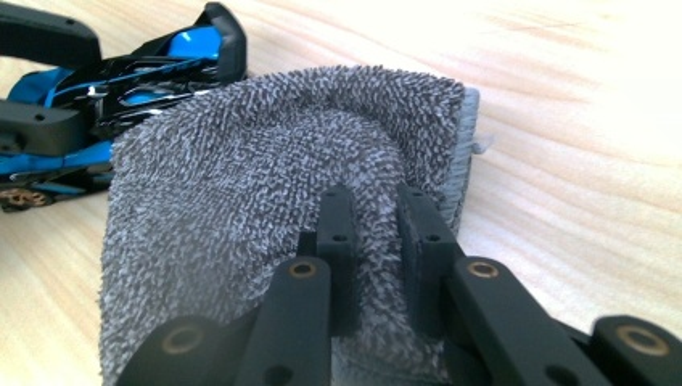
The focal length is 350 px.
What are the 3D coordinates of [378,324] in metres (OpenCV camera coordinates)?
(0.008, 0.027, 0.072)

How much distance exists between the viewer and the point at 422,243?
6.9 cm

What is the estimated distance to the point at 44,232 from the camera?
167 mm

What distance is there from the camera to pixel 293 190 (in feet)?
0.31

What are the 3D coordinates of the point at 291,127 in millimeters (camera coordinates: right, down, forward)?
(-15, -19, 105)

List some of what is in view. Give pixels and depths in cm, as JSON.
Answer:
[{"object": "grey cloth", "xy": [266, 209], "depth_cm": 9.3}]

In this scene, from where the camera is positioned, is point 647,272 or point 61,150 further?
point 61,150

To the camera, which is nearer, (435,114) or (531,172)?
(435,114)

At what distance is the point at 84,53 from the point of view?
0.16 meters

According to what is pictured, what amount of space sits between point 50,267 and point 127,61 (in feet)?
0.33

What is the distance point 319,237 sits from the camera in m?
0.07

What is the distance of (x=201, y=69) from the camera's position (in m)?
0.15

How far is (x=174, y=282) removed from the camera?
88mm

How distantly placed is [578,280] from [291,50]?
16.1 cm

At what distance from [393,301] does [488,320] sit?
0.079ft

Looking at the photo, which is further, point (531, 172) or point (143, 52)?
point (143, 52)

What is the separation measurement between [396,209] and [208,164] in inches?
2.30

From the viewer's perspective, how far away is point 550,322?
0.05 meters
